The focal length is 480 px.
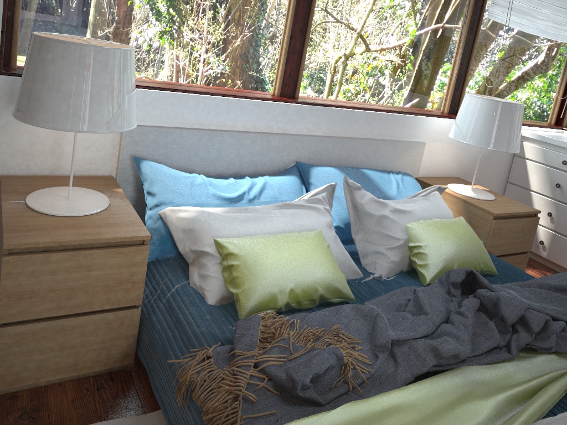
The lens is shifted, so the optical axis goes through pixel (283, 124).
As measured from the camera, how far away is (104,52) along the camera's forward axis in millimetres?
1544

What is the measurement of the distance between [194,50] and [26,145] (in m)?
0.84

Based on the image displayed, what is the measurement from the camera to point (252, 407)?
123 centimetres

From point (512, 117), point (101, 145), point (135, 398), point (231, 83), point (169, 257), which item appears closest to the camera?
point (135, 398)

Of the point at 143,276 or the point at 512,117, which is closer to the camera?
the point at 143,276

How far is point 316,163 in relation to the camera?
8.69 feet

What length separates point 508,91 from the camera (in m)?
3.64

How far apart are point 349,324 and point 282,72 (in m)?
1.42

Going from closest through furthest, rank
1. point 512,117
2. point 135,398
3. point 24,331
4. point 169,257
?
point 24,331 < point 135,398 < point 169,257 < point 512,117

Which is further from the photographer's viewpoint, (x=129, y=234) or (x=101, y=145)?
(x=101, y=145)

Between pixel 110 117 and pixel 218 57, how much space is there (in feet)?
2.98

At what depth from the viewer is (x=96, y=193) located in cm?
186

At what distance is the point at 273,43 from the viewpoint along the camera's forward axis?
2.41 meters

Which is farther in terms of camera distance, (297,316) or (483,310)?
(483,310)

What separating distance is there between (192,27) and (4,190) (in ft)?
3.49

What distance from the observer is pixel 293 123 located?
2.55 m

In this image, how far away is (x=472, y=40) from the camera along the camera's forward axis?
3.29 metres

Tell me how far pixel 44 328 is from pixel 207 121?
110 centimetres

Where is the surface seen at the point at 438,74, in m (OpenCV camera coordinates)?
(1.03, -0.34, 3.22)

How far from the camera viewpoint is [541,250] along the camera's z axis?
3399 millimetres

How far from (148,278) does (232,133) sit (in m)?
0.79

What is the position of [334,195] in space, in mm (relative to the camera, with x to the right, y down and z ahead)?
(255, 357, 2436)

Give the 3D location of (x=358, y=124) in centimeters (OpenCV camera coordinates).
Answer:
(43, 0, 278)
